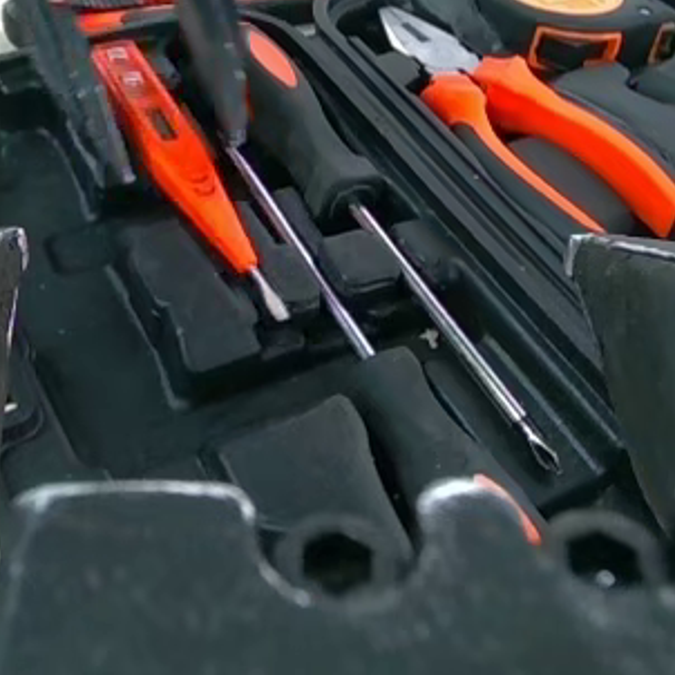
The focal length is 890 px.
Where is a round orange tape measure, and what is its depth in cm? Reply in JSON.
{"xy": [559, 14], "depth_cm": 31.6}
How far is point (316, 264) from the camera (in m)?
0.241
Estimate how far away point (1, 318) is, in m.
0.094
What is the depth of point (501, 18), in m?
0.325
